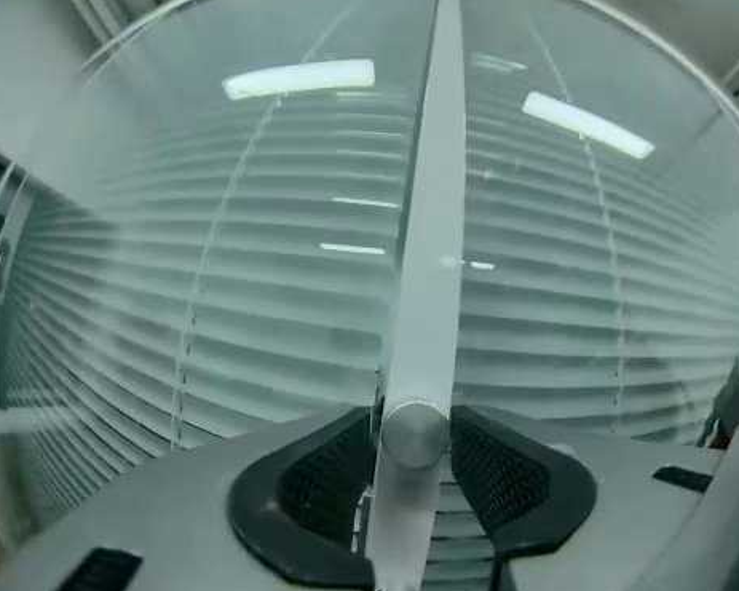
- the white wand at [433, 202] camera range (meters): 0.116
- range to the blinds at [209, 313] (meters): 0.185
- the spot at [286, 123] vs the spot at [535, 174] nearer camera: spot at [535, 174]
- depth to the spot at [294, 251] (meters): 0.189
